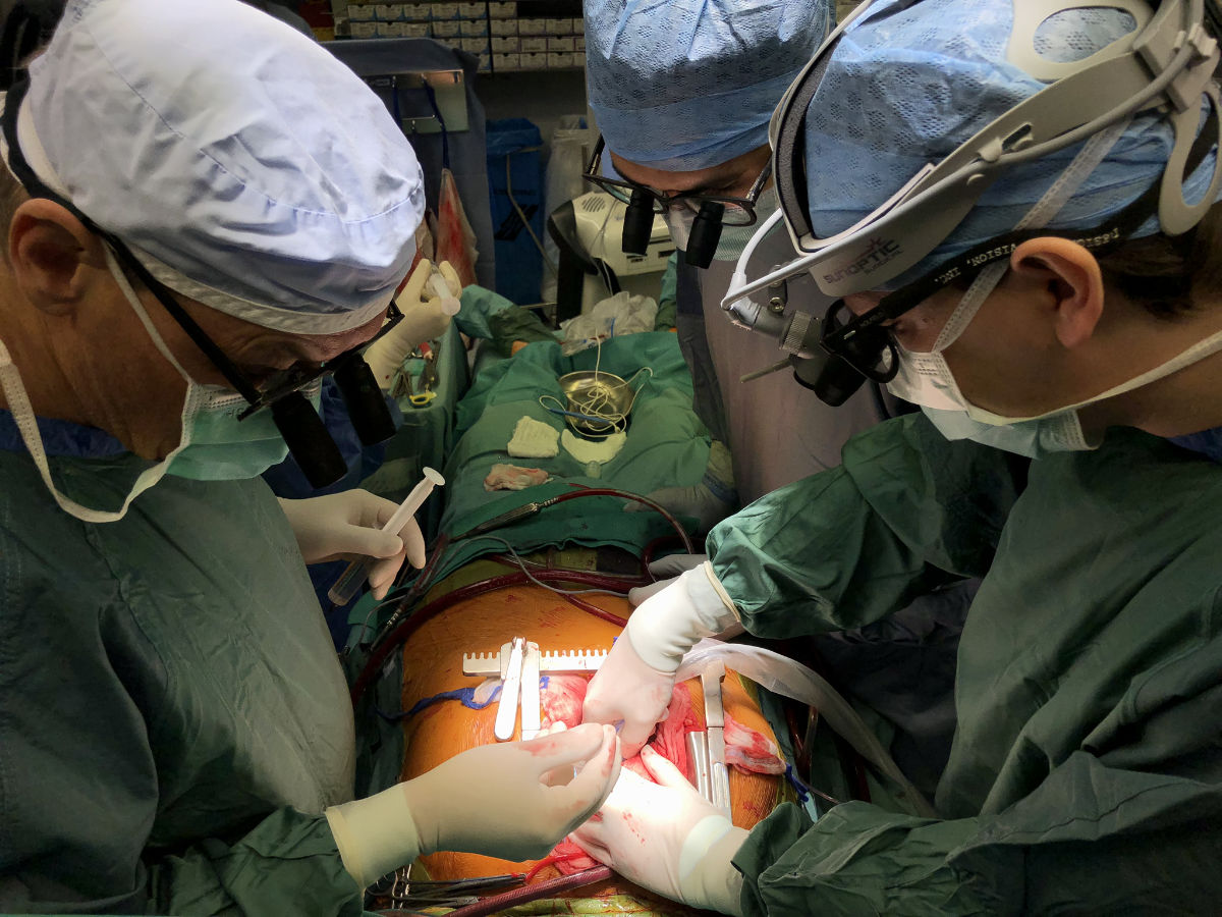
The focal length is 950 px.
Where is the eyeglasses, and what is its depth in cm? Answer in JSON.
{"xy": [682, 200], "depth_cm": 84.0}
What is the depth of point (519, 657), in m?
0.886
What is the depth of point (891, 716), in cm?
87.2
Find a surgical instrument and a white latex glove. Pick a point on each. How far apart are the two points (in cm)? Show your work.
Surgical instrument: pixel (716, 734), depth ≈ 84.0 cm
White latex glove: pixel (481, 803), depth ≈ 66.3 cm
Offset across the image ≈ 18.5 cm
Depth offset = 84.0 − 66.3 = 17.7 cm
Straight-line distance = √(offset across the image² + depth offset²) = √(18.5² + 17.7²) = 25.6 cm
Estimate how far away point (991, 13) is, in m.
0.489
